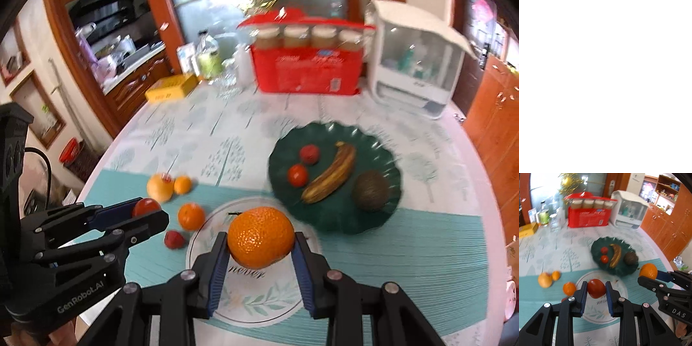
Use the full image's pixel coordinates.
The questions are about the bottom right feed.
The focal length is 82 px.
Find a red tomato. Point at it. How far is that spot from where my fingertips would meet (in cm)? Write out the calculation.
Where the fingertips would meet: pixel (594, 284), depth: about 13.1 cm
Red tomato: pixel (596, 288), depth: about 10.8 cm
Ahead = object depth - fingertip depth = 10.8 - 13.1 = -2.3 cm
Right of the fingertips: about 0.2 cm
Down from the fingertips: about -0.1 cm
Straight-line distance = sqrt(ahead^2 + right^2 + down^2) = sqrt((-2.3)^2 + 0.2^2 + (-0.1)^2) = 2.3 cm
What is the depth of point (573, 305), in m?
0.073
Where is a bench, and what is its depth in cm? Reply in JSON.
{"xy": [542, 247], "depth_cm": 36.3}
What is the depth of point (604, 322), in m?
0.221
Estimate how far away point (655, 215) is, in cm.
135.0
